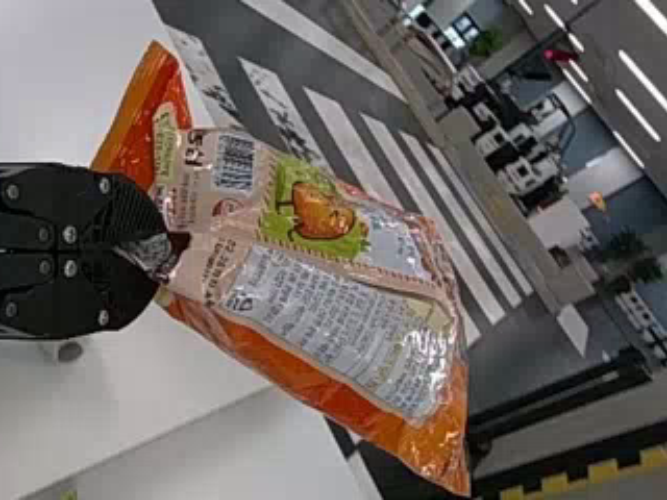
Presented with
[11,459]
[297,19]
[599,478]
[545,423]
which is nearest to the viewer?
[11,459]

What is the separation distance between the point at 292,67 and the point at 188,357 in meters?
3.495

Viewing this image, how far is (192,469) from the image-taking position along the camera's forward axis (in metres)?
0.381

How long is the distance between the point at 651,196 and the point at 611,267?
2.033 m

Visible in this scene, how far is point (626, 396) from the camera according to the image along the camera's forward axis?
6.812 feet

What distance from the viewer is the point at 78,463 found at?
29.1cm

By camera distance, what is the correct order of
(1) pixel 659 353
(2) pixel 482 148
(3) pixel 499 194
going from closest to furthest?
(3) pixel 499 194 → (2) pixel 482 148 → (1) pixel 659 353

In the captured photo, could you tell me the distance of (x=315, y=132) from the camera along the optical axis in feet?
10.318

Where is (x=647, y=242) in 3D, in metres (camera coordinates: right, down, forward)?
(8.067, -0.191, 12.224)

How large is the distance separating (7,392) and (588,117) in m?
14.835

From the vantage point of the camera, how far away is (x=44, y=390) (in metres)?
0.297

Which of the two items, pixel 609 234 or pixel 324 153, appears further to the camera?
pixel 609 234

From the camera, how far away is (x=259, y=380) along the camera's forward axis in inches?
18.05

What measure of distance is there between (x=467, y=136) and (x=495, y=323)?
456.3 cm

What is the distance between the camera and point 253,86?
277.3 centimetres

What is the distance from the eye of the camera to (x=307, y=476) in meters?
0.476

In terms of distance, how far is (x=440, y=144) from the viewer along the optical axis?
6.450 m

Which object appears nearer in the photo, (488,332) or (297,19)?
(488,332)

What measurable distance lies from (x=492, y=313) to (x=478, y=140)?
222.74 inches

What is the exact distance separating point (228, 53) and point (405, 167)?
215.8cm

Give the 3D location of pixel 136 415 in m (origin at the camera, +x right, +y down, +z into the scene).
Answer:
(-0.153, 0.128, 0.339)

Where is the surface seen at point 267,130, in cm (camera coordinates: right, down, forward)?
(-38.4, -69.3, 259.2)

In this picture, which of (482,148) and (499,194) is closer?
(499,194)
